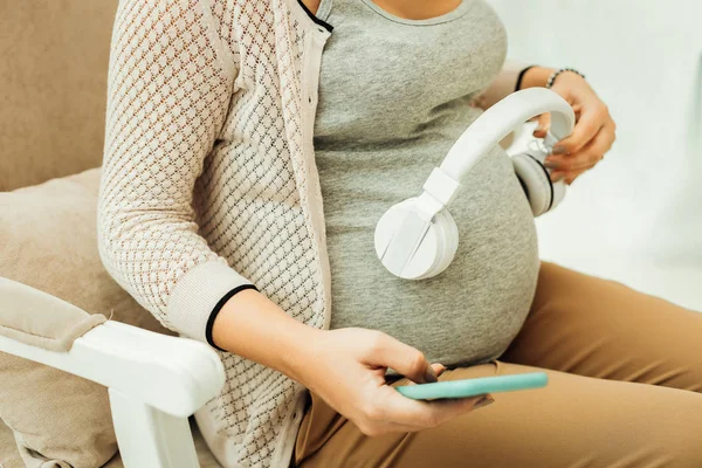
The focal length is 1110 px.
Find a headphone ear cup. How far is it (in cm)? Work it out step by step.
Position in the image: (536, 183)
Edge pixels: (520, 153), (550, 208)
Size in pixels = √((550 - 520)² + (208 - 153)²) = 63 px
Real size ≈ 6.6 cm
Depth = focal length · real size / size in pixels = 1110 · 6.6 / 63 = 116.3 cm
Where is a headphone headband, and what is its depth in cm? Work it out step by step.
Position in the image: (491, 138)
Edge pixels: (417, 205), (556, 94)
Size in pixels = √((556 - 417)² + (205 - 94)²) = 178 px
Real size ≈ 14.9 cm
Depth = focal length · real size / size in pixels = 1110 · 14.9 / 178 = 92.9 cm
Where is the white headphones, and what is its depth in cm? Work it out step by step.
Position in the image: (427, 214)
Edge pixels: (385, 266), (563, 100)
Size in pixels = √((563 - 385)² + (266 - 100)²) = 243 px
Real size ≈ 20.7 cm
Depth = focal length · real size / size in pixels = 1110 · 20.7 / 243 = 94.6 cm
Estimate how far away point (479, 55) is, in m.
1.088
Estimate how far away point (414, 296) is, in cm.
100.6
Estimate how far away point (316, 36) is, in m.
0.982
